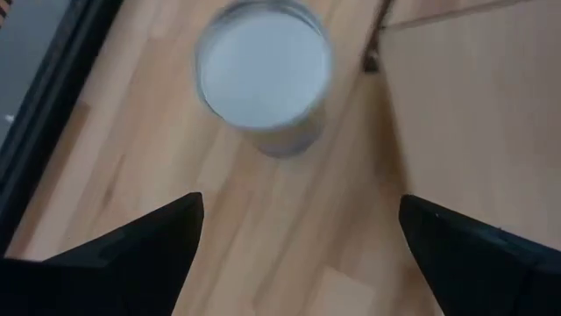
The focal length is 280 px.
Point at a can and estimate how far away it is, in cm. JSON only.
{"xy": [264, 55], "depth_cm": 13.2}
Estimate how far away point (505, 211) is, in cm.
15.9
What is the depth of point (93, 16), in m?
0.243
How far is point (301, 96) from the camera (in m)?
0.128
